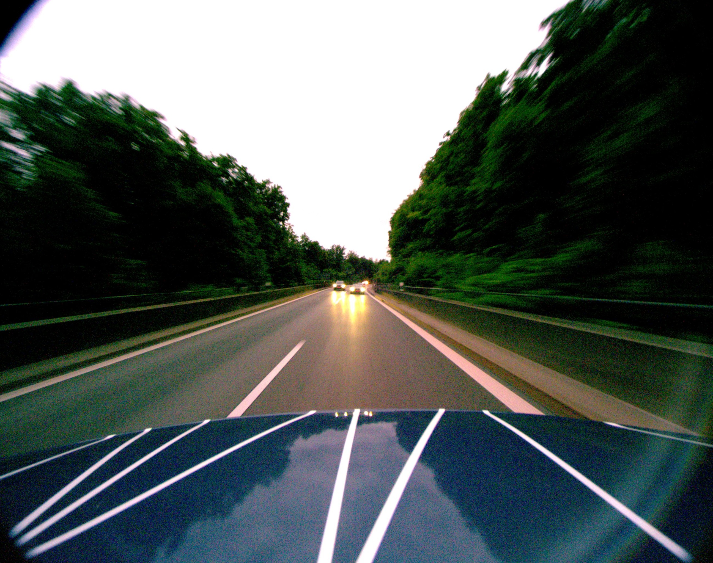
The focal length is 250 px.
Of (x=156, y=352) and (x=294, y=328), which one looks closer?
(x=156, y=352)

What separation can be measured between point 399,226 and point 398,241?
6284mm

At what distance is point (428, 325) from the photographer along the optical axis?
8.55 meters

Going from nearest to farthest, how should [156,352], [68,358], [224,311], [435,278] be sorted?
[68,358], [156,352], [224,311], [435,278]

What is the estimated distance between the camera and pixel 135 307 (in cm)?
1628

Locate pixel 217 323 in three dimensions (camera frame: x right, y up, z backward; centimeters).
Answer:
(-540, -150, -964)

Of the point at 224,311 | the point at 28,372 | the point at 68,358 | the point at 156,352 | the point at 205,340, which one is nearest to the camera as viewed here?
the point at 28,372

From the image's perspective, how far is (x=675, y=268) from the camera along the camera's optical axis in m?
8.08

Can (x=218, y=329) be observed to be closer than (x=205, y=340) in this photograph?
No

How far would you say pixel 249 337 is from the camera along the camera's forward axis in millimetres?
7805

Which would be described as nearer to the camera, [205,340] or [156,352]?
[156,352]

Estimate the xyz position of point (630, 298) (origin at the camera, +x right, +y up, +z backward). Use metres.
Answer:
(8.55, -0.45, -7.87)

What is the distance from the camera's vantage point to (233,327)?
9.32 metres

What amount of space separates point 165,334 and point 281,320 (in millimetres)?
4082

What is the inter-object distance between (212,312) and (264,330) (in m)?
3.23

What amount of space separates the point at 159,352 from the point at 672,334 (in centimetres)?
1441

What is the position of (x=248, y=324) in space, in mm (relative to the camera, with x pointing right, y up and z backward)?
(-4394, -1614, -10095)

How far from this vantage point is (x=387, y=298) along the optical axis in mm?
22502

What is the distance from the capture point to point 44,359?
4.81 m

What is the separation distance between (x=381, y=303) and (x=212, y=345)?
13405 mm

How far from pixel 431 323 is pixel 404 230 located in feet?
157

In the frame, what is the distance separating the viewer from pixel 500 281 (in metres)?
12.7

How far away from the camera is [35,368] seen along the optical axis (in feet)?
15.3
